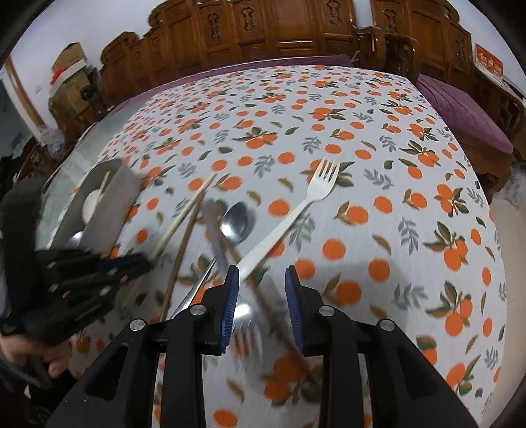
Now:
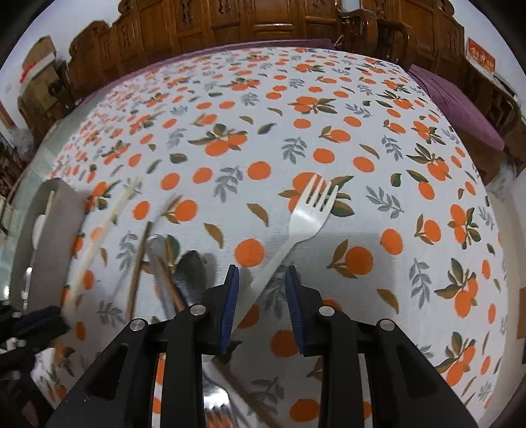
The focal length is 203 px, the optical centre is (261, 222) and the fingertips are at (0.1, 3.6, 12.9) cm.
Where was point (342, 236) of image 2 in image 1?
[344, 199]
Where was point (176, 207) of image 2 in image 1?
[224, 181]
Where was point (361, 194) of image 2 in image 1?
[360, 173]
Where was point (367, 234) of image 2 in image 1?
[363, 198]
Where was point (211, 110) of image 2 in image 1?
[249, 117]
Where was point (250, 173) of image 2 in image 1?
[279, 159]
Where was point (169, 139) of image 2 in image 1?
[216, 137]
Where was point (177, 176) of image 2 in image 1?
[224, 162]
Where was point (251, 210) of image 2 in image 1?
[281, 182]
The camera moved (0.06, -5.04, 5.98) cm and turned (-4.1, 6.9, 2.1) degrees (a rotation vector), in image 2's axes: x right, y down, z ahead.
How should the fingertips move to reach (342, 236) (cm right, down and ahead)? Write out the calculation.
In image 1: (344, 199)
Lens distortion: small
Without the rotation = (344, 199) rotated by (4.1, -6.9, -2.1) degrees = (316, 183)
Disparity in y = 183 - 236 = -53 px
Pixels from centre = 183 - 222 = -39 px
Depth = (focal length * move down - pixels from centre * move ahead) / disparity = (203 * (-5.04) - (-39) * 5.98) / (-53) = (-1023.12 - (-233.22)) / (-53) = -789.9 / (-53) = 14.9 cm
Right of the camera ≈ 6.2 cm
Down from the camera ≈ 1.1 cm
Offset = (right, down, depth) - fingertips = (6.2, 1.1, 14.9) - (0.1, 3.6, 12.9) = (6.1, -2.5, 2.0) cm
Between the fingers? no
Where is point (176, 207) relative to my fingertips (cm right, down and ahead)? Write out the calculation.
In image 1: (224, 181)
Lens distortion: small
Without the rotation = (224, 181) rotated by (4.1, -6.9, -2.1) degrees = (195, 166)
Disparity in y = 166 - 207 = -41 px
Pixels from centre = 166 - 222 = -56 px
Depth = (focal length * move down - pixels from centre * move ahead) / disparity = (203 * (-5.04) - (-56) * 5.98) / (-41) = (-1023.12 - (-334.88)) / (-41) = -688.24 / (-41) = 16.8 cm
Right of the camera ≈ -7.5 cm
Down from the camera ≈ -1.3 cm
Offset = (right, down, depth) - fingertips = (-7.5, -1.3, 16.8) - (0.1, 3.6, 12.9) = (-7.6, -4.9, 3.9) cm
Between the fingers? no
